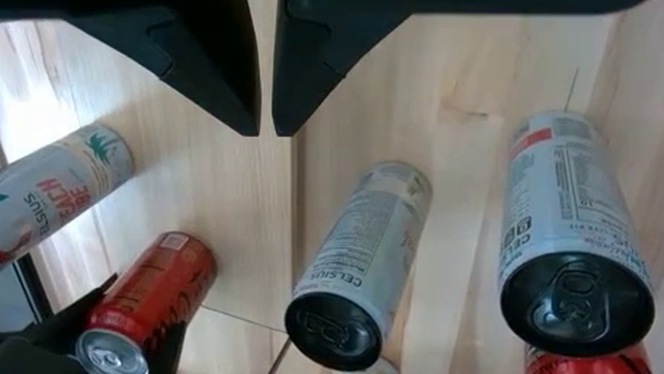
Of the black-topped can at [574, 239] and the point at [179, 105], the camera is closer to the black-topped can at [574, 239].
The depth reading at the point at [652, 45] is 275 millimetres.
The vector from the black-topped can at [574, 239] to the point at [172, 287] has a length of 277 millimetres.
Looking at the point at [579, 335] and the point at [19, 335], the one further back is the point at [19, 335].
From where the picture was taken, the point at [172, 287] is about 352 millimetres away.
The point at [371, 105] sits 346 millimetres from the camera.
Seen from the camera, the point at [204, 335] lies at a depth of 550 millimetres.
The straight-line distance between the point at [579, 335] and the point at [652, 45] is 178 millimetres.
